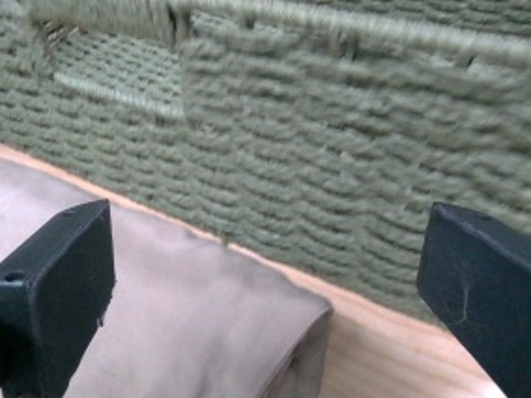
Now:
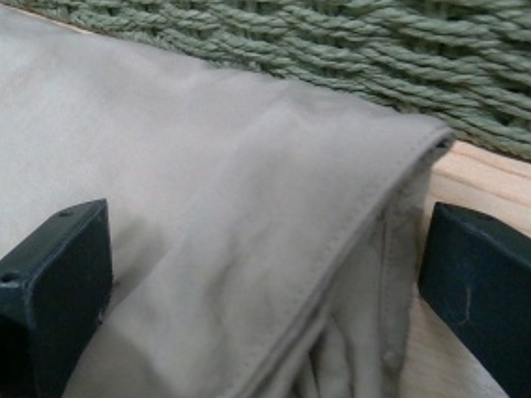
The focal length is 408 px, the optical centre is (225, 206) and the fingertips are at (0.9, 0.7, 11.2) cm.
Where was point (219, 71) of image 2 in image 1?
[196, 242]
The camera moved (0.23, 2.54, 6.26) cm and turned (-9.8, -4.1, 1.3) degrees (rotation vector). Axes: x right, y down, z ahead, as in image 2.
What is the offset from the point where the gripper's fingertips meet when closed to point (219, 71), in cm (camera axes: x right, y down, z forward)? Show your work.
Same point in image 1: (196, 242)
Lens distortion: small
Corrected for the turn = (196, 242) rotated by (9.8, 4.1, -1.3) degrees = (225, 172)
Shift in y = 172 - 71 = 101 px
Pixels from centre = 172 - 206 = -34 px
Depth = (focal length * move down - pixels from centre * move ahead) / shift = (408 * 2.54 - (-34) * 6.26) / 101 = (1036.32 - (-212.84)) / 101 = 1249.16 / 101 = 12.4 cm
Right of the camera = (x - centre x) * depth / focal length = (219 - 225) * 12.4 / 408 = -0.2 cm
Down from the camera = (y - centre y) * depth / focal length = (71 - 206) * 12.4 / 408 = -4.1 cm
From the fingertips = (right, down, depth) - fingertips = (-0.2, -4.1, 12.4) - (0.9, 0.7, 11.2) = (-1.1, -4.8, 1.2) cm
Between the fingers? no
